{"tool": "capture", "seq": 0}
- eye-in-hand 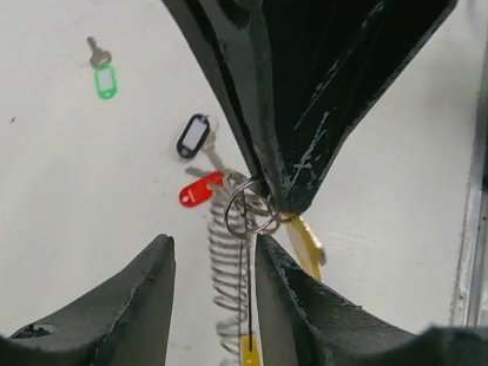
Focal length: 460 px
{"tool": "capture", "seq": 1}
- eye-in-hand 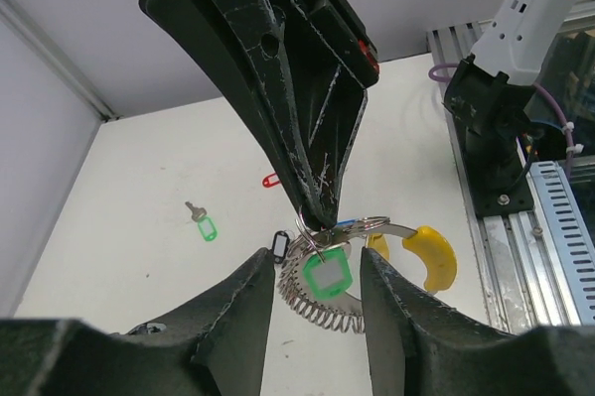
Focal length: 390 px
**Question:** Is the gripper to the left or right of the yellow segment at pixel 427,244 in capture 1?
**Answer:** left

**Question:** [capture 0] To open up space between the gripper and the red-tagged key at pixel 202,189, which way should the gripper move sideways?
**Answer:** right

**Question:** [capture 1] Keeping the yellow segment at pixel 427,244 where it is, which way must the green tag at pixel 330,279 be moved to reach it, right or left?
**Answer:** right

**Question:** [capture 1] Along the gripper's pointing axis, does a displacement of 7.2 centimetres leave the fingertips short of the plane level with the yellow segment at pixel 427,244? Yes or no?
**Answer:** No

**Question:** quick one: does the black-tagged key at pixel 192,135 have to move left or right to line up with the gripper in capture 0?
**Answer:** right

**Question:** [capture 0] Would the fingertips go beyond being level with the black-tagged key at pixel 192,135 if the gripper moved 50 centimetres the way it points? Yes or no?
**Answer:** Yes

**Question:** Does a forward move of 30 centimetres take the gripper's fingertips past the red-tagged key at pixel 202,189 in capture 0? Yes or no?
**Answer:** Yes

